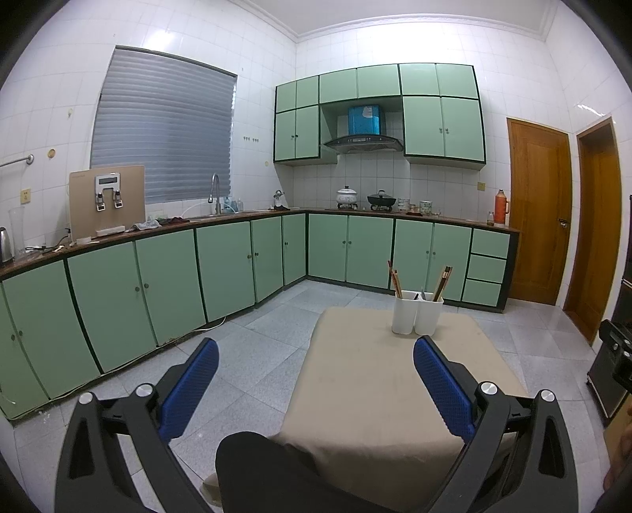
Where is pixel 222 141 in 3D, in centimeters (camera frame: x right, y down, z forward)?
(-92.2, -125.1, 202.7)

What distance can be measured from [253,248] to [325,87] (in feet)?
6.42

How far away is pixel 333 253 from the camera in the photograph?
8.223 feet

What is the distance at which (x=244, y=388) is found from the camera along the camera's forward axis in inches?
43.03

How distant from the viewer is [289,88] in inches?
91.55

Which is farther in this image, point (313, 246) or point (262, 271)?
point (313, 246)

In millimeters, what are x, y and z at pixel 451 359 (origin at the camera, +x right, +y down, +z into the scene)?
(376, 252, 560)

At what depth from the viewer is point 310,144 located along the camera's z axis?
2.42 m

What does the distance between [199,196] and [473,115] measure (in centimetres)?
262.2

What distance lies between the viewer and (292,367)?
4.209 ft

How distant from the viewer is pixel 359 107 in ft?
7.09

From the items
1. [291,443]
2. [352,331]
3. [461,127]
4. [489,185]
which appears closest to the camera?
[291,443]

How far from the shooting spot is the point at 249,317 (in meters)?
1.84

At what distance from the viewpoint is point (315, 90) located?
7.192 feet

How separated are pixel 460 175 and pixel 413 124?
0.77m

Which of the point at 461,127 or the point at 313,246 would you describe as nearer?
the point at 461,127

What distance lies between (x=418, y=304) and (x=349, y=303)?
4.830 feet

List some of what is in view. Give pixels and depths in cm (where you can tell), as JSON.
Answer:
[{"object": "dark knee", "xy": [277, 470]}, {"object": "beige cloth", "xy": [375, 395], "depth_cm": 46.6}]
